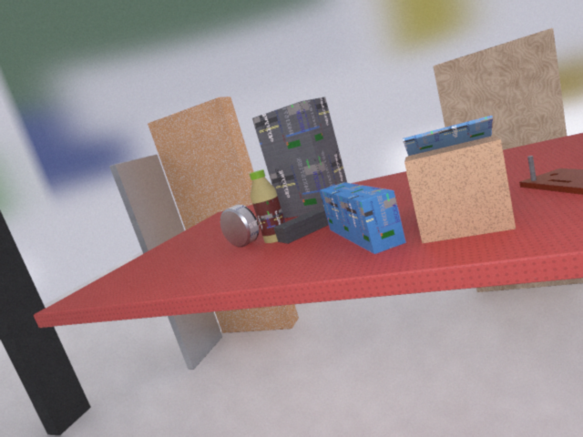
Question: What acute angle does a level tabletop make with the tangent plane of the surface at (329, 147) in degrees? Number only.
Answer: 90

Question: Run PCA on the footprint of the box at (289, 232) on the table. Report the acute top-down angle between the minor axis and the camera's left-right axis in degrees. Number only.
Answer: 61

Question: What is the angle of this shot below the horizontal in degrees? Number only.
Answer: 12

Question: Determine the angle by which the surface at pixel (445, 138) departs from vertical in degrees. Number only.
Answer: 55

